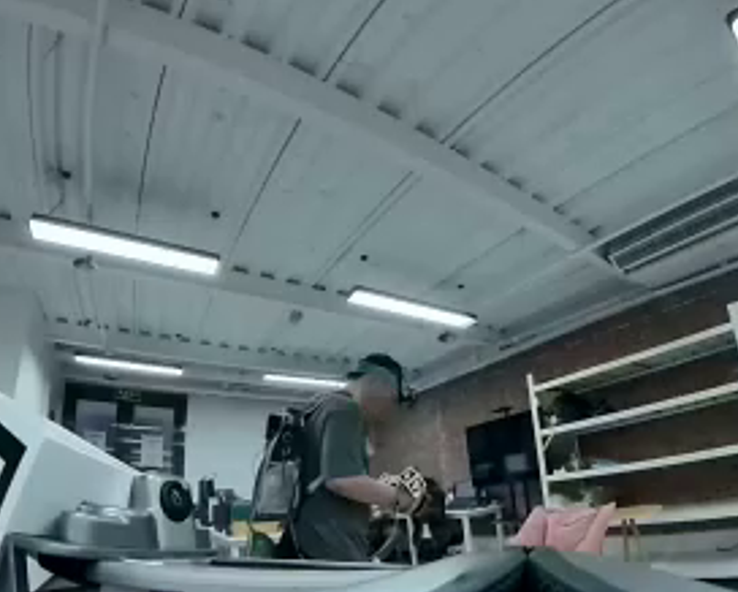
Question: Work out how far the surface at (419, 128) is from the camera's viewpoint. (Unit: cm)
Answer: ~229.2cm

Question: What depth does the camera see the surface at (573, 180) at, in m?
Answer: ~2.471m

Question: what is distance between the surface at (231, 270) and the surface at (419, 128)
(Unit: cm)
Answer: ~210.3cm

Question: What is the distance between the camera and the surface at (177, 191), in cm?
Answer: ~283.6cm

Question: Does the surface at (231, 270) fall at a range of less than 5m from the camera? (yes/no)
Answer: yes

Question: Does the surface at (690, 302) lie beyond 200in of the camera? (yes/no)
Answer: no

